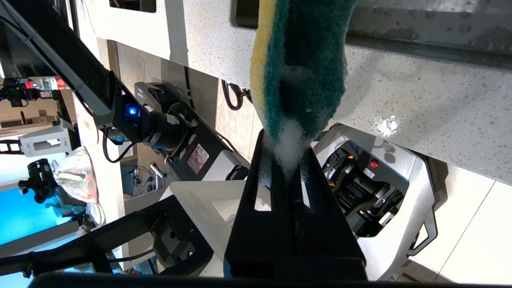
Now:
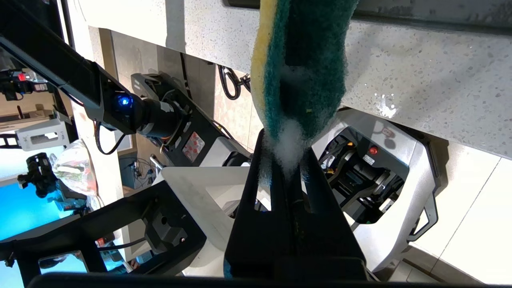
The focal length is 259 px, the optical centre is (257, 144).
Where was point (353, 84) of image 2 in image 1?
[355, 106]
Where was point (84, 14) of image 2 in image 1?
[93, 26]
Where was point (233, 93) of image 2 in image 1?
[235, 104]
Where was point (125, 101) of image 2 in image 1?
[132, 111]
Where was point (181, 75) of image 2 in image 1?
[184, 84]
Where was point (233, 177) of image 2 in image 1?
[237, 190]
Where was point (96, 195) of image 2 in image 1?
[96, 202]
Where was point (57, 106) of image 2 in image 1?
[61, 113]
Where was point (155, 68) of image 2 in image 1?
[158, 77]
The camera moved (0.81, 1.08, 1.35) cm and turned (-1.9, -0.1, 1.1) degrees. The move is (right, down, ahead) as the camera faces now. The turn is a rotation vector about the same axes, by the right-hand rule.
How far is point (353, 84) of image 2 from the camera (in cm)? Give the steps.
In image 1: (355, 106)
Lens distortion: small
With the camera's turn undone = (355, 106) rotated by (1.9, 0.1, -1.1) degrees = (355, 95)
Shift in y = 95 - 84 = 11 px
Pixels from centre = 95 - 144 = -49 px
Depth = (focal length * move down - pixels from centre * move ahead) / shift = (259 * 1.08 - (-49) * 1.35) / 11 = (279.72 - (-66.15)) / 11 = 345.87 / 11 = 31.4 cm
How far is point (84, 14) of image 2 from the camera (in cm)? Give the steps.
In image 1: (93, 26)
Lens distortion: small
With the camera's turn undone = (93, 26) rotated by (1.9, 0.1, -1.1) degrees = (89, 19)
Shift in x = 89 - 84 = 5 px, too small to triangulate
Depth ~ 95.9 cm
